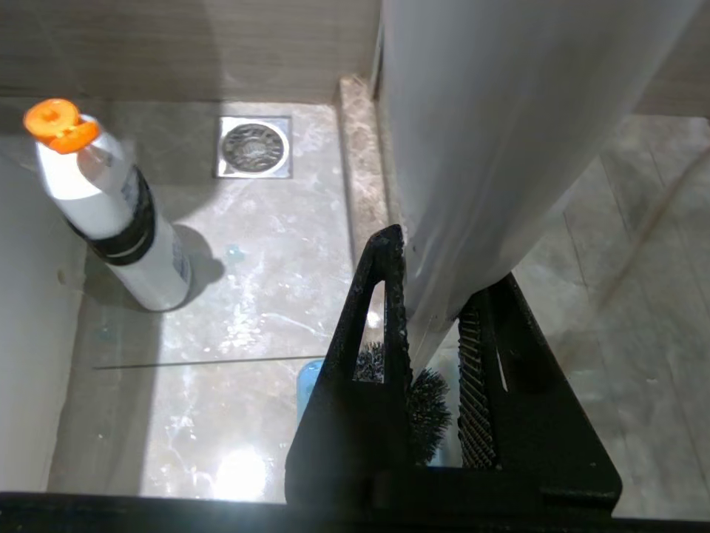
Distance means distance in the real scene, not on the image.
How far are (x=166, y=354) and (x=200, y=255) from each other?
0.12 metres

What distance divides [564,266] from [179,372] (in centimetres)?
47.4

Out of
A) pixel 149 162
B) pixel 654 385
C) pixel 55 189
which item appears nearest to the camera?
pixel 55 189

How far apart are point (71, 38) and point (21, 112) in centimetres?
13.2

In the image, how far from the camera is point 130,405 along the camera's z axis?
50.1 cm

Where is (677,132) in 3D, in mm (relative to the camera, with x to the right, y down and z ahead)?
(496, -207, 695)

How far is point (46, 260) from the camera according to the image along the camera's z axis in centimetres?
47.6

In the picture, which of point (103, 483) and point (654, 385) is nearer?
point (103, 483)

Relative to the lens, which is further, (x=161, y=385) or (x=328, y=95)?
(x=328, y=95)

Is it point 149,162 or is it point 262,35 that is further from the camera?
point 149,162

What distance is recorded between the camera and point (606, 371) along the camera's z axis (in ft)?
1.77

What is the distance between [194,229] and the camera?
1.927 feet

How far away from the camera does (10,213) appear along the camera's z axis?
1.394 ft

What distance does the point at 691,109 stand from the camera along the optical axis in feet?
2.21

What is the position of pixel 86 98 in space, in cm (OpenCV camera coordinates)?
(-34.9, -21.8, 63.3)

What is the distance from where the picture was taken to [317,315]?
552 mm

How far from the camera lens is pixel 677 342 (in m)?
0.56

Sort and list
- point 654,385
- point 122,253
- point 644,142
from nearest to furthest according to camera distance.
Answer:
point 122,253 < point 654,385 < point 644,142

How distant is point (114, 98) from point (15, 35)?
118 mm

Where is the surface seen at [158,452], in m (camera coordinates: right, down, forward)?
(-0.196, 0.186, 0.483)

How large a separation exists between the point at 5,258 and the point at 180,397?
0.20 m

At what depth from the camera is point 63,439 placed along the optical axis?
483 mm

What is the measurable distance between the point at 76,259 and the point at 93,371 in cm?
12.4
